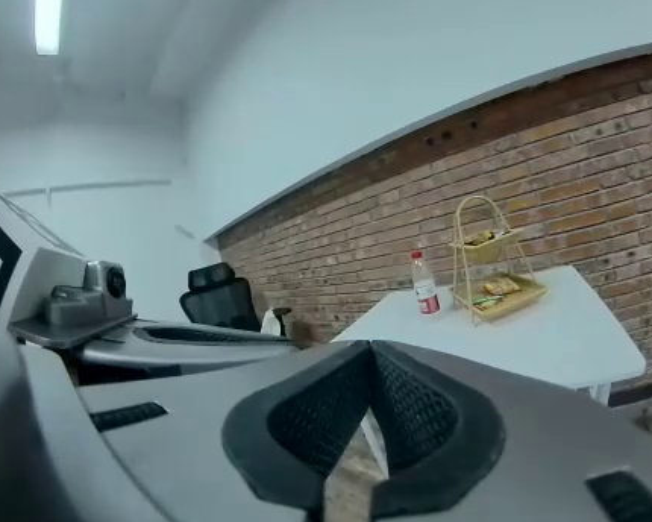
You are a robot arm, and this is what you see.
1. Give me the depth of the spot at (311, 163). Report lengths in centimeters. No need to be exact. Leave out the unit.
112
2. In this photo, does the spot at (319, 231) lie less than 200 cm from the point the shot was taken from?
yes
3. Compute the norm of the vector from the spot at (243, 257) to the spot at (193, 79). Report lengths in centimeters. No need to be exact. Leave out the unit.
212
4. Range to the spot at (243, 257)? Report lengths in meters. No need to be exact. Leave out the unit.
2.13
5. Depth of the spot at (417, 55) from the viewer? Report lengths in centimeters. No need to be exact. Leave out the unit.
62
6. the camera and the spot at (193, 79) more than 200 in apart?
no
